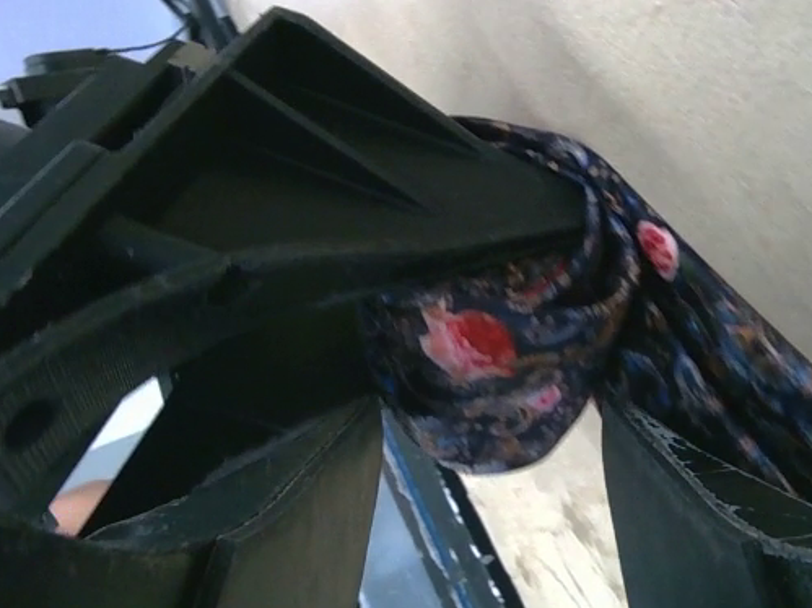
measured depth of the fabric at (511, 342) (metres):
0.14
